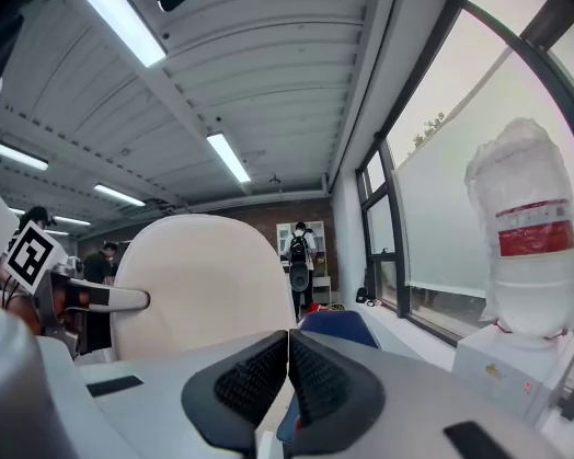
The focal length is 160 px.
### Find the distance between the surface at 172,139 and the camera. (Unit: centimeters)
Approx. 217.1cm.

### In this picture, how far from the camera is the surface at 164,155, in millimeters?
Approx. 2457mm.

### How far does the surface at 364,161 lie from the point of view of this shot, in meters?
Approx. 2.679m.

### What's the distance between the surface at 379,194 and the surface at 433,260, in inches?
Approx. 46.7in.

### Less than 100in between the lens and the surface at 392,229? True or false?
True.

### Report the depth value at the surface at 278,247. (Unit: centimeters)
Approx. 377.6cm.

